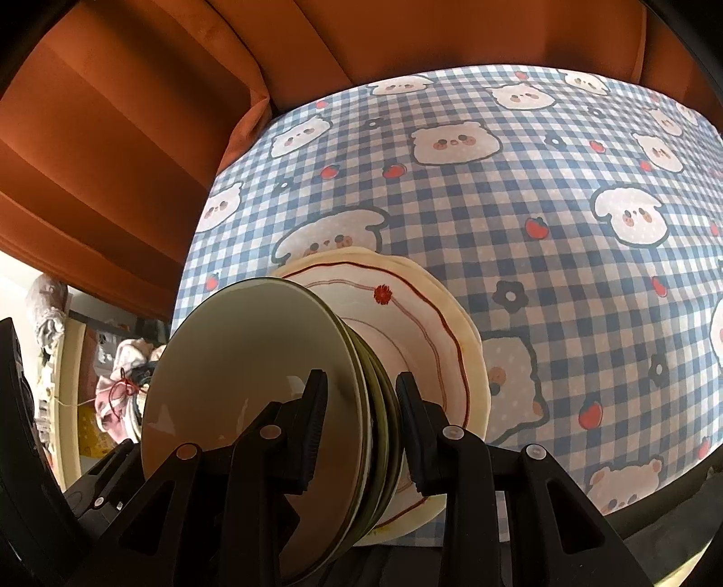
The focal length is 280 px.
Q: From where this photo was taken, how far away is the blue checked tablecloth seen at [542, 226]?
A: 0.197 m
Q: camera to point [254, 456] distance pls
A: 0.064 m
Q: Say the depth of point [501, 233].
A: 0.209 m
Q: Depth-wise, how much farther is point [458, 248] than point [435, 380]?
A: 0.072 m
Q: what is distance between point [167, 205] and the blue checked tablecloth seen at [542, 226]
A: 0.676 m
